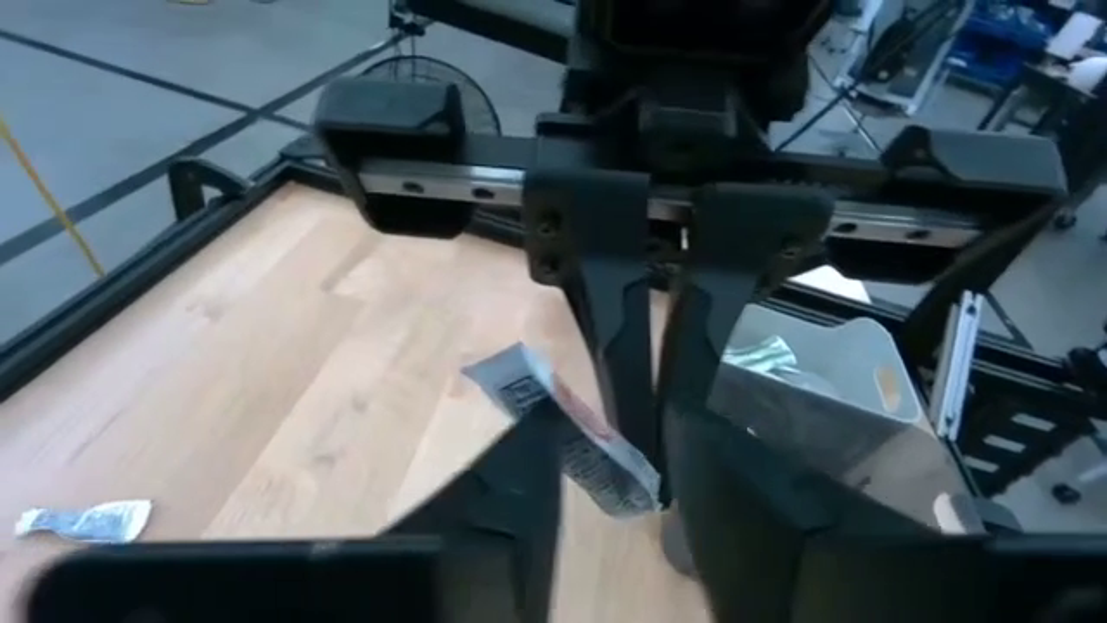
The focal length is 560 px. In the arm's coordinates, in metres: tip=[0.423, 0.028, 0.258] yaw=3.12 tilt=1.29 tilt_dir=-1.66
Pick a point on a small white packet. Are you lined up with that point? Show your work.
Small white packet: pixel (606, 464)
Where the gripper would land if lowered straight down: (600, 437)
Offset right in the image ≈ 0.002 m
Offset up in the image ≈ -0.003 m
Image right, in the arm's axes = (cos(yaw), sin(yaw)) = (cos(3.12), sin(3.12)) = (-1.000, 0.022)
Image up, in the arm's axes = (-sin(yaw), cos(yaw)) = (-0.022, -1.000)
Move = offset right × image right + offset up × image up = 0.002 × (-1.000, 0.022) + (-0.003) × (-0.022, -1.000) = (-0.002, 0.003) m
New position = tip + move = (0.423, 0.028) + (-0.002, 0.003) = (0.421, 0.031) m
Length of the move = √((-0.002)² + 0.003²) = 0.004 m
Lined up (within 0.02 m)? 0.004 < 0.02, so yes
